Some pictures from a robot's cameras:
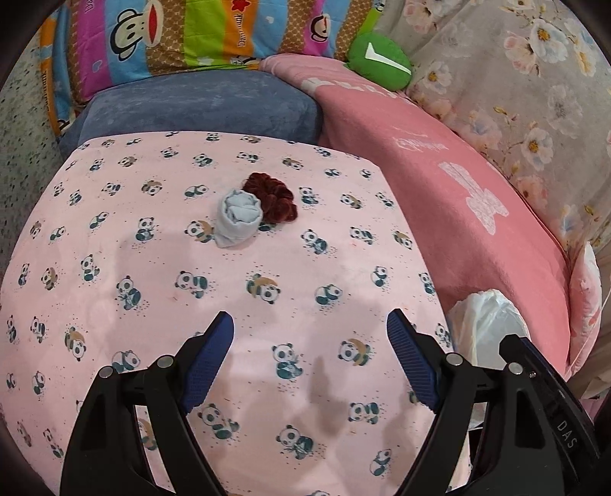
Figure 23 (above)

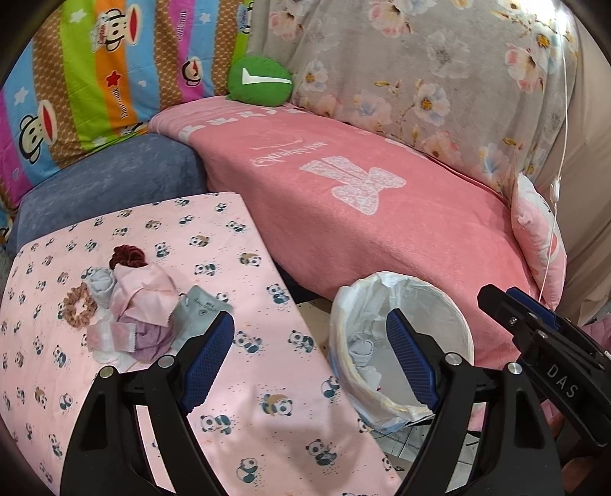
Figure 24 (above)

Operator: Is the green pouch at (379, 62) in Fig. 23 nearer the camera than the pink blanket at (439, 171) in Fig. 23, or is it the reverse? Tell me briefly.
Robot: Going with the pink blanket.
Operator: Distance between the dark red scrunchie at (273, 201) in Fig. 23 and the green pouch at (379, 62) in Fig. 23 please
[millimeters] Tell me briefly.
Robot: The distance is about 1084mm.
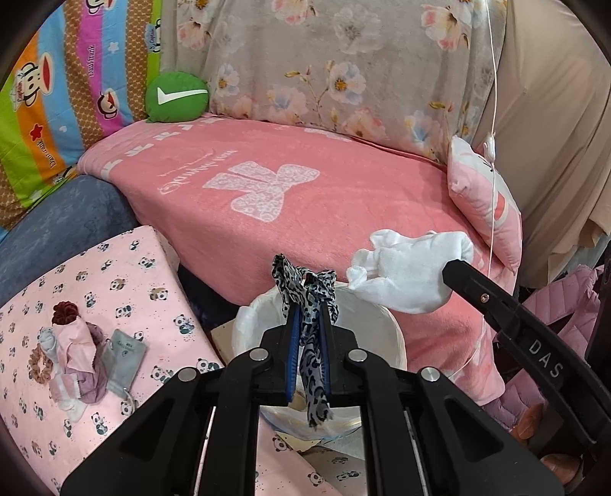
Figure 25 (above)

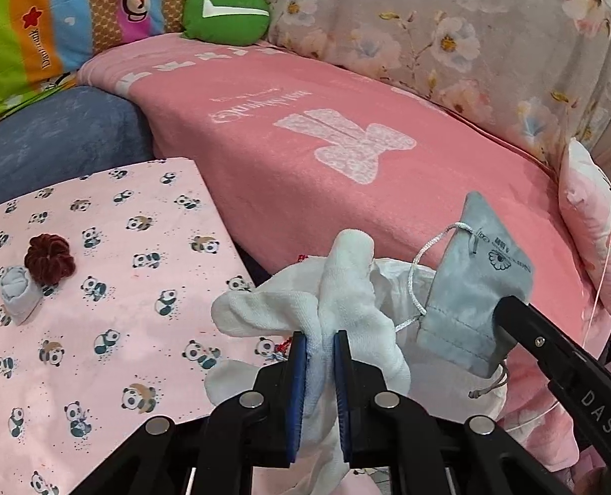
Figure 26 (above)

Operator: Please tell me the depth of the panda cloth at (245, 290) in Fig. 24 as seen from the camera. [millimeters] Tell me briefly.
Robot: Approximately 326mm.
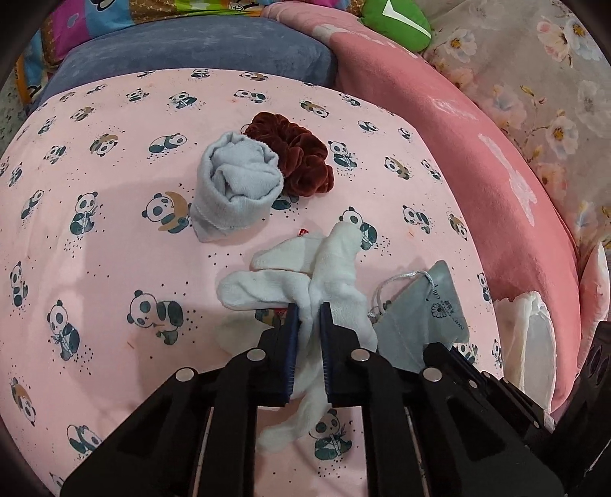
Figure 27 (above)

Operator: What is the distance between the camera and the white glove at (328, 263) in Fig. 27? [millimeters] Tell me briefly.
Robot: The camera is 127mm from the white glove at (328, 263) in Fig. 27.
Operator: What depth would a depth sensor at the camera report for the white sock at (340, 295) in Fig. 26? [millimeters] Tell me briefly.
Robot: It's about 126mm away.
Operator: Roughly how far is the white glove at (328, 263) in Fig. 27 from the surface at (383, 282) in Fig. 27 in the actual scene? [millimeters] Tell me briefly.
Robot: approx 59mm
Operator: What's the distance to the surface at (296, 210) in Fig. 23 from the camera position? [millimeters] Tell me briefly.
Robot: 290mm from the camera.
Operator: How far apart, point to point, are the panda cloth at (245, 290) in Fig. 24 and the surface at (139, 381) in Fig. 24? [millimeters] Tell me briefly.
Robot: About 266mm.
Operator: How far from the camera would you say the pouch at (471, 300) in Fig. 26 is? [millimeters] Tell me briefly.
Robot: It's about 142mm away.
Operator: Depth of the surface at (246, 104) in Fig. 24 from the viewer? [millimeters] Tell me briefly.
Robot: Somewhere near 1000mm.
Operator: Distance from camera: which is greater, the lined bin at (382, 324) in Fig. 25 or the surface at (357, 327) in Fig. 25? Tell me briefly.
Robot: The surface at (357, 327) in Fig. 25, I'd say.
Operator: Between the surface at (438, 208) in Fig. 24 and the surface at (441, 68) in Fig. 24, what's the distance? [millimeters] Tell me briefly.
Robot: It comes to 595mm.
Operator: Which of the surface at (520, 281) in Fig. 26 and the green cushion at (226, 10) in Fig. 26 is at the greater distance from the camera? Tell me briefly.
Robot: The green cushion at (226, 10) in Fig. 26, I'd say.
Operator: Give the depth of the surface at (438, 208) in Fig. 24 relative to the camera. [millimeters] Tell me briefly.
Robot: Approximately 543mm.
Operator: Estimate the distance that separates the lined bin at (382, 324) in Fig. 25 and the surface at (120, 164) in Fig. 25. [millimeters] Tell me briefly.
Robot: approx 860mm
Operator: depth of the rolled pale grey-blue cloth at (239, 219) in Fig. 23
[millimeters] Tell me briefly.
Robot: I'd estimate 219mm.
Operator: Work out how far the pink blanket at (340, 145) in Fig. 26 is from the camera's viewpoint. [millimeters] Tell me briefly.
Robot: 516mm or so.
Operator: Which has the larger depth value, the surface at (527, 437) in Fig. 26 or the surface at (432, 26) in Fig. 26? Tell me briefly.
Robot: My answer is the surface at (432, 26) in Fig. 26.
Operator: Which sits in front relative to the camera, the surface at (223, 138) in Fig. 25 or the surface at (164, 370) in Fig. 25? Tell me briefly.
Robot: The surface at (164, 370) in Fig. 25 is closest.
